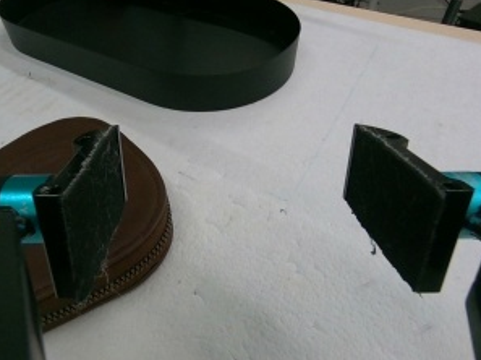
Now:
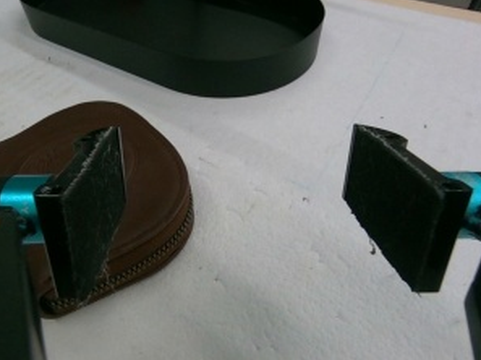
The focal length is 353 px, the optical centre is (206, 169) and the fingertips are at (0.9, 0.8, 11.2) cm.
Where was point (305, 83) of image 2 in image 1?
[282, 96]
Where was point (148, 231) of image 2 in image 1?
[125, 246]
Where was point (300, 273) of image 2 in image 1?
[277, 284]
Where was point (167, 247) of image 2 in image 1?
[145, 262]
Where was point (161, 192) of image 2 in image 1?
[140, 205]
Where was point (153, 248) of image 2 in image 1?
[131, 264]
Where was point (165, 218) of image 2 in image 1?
[143, 233]
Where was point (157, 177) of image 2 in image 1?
[137, 190]
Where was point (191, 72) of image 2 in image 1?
[171, 86]
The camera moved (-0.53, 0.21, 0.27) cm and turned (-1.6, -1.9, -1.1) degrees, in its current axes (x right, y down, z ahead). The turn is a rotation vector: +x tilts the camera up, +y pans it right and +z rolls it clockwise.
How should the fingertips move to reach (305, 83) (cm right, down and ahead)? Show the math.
Match in image 1: (282, 96)
Lens distortion: small
Without the rotation = (282, 96) rotated by (1.6, 1.9, 1.1) degrees = (296, 87)
Disparity in x = 296 - 305 = -9 px, too small to triangulate
Depth by eye: about 25.2 cm
Right of the camera = (x - centre x) * depth / focal length = (305 - 206) * 25.2 / 353 = 7.1 cm
Down from the camera = (y - centre y) * depth / focal length = (83 - 169) * 25.2 / 353 = -6.1 cm
From the fingertips = (right, down, depth) - fingertips = (7.1, -6.1, 25.2) - (0.9, 0.8, 11.2) = (6.2, -6.9, 14.0) cm
Would closing now pinch that exact spot? no
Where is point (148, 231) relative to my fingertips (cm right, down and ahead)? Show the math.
Match in image 1: (125, 246)
Lens distortion: small
Without the rotation = (125, 246) rotated by (1.6, 1.9, 1.1) degrees = (136, 234)
Disparity in x = 136 - 148 = -12 px
Pixels from centre = 136 - 206 = -70 px
Depth = (focal length * move right - pixels from centre * move ahead) / disparity = (353 * (-0.53) - (-70) * 0.27) / (-12) = (-187.09 - (-18.9)) / (-12) = -168.19 / (-12) = 14.0 cm
Right of the camera = (x - centre x) * depth / focal length = (148 - 206) * 14.0 / 353 = -2.3 cm
Down from the camera = (y - centre y) * depth / focal length = (231 - 169) * 14.0 / 353 = 2.5 cm
From the fingertips = (right, down, depth) - fingertips = (-2.3, 2.5, 14.0) - (0.9, 0.8, 11.2) = (-3.2, 1.7, 2.8) cm
Would closing now pinch that exact spot? no
